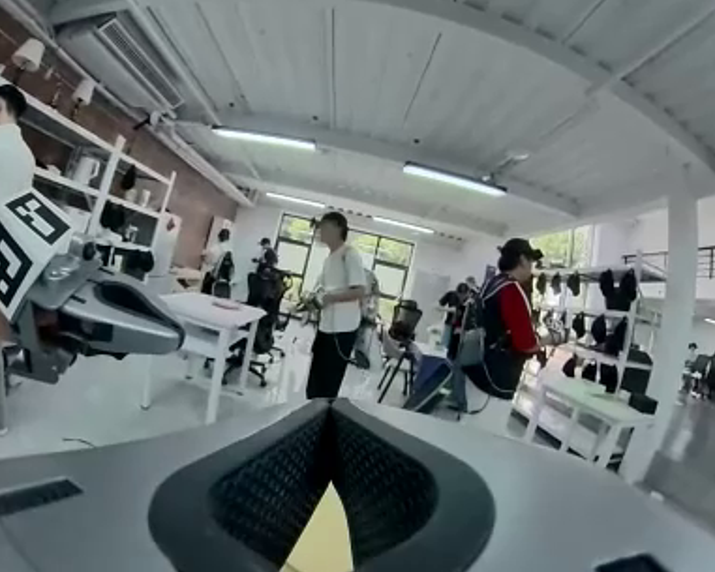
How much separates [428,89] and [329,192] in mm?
2712

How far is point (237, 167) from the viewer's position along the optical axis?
4.344 metres

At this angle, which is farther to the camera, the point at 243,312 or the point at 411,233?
the point at 411,233

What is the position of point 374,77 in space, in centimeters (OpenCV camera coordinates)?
(15.8, -171.4, 199.2)

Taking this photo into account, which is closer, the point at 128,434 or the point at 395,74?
the point at 128,434

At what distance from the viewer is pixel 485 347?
61.16 inches

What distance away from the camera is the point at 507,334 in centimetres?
147.6

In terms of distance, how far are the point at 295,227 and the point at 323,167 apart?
111.4 cm

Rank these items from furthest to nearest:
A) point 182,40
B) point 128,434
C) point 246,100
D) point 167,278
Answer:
1. point 167,278
2. point 246,100
3. point 182,40
4. point 128,434

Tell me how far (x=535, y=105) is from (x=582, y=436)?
125.15 inches

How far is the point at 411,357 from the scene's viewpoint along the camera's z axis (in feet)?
10.352

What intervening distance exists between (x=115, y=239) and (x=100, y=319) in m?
3.038

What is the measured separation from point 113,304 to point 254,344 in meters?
2.637

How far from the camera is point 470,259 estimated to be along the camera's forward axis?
4.953 m

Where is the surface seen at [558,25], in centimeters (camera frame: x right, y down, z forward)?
(120.2, -146.6, 106.0)

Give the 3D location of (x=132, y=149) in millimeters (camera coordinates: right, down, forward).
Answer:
(-2840, -1678, 2726)

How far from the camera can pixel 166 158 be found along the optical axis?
11.254 feet

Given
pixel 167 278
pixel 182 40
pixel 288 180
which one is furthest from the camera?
pixel 288 180

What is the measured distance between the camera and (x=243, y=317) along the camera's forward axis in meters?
1.901

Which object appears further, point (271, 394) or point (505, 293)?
point (271, 394)

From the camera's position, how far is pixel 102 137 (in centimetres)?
215.8

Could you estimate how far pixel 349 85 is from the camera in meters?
2.151

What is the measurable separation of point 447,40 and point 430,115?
93.8 centimetres
